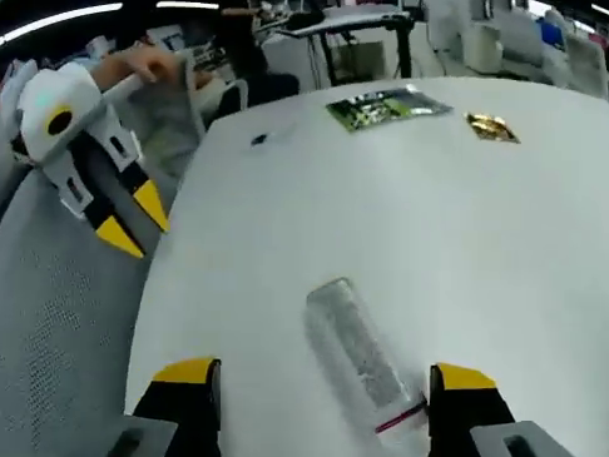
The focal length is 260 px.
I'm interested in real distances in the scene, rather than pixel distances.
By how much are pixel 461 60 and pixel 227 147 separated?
3924 millimetres

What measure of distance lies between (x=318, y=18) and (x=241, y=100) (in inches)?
34.28

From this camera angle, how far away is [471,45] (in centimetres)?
209.0

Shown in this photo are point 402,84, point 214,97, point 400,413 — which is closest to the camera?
point 400,413

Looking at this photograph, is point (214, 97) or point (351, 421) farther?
point (214, 97)

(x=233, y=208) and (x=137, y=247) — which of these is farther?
(x=233, y=208)

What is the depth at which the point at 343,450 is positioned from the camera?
101 mm

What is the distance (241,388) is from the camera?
0.445ft

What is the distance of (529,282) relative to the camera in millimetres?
133

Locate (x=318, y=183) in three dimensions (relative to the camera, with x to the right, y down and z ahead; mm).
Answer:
(14, -43, 248)

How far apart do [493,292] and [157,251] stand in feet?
0.958

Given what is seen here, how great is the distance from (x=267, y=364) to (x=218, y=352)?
1.44 inches

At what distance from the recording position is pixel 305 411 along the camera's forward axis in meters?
0.120

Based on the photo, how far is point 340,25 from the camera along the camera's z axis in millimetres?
411

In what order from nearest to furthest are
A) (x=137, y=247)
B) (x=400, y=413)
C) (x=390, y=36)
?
(x=400, y=413) < (x=137, y=247) < (x=390, y=36)

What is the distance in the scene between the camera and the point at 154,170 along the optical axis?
1.024 ft

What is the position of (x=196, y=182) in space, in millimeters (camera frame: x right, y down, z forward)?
(-135, -59, 308)

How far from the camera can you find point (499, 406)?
2.25 inches

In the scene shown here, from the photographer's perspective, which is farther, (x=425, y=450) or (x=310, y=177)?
(x=310, y=177)

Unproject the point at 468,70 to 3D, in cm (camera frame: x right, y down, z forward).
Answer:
(190.3, -193.0, 229.8)

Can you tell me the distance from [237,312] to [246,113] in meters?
0.386

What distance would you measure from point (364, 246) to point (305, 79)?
1.662 metres

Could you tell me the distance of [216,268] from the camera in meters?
0.205
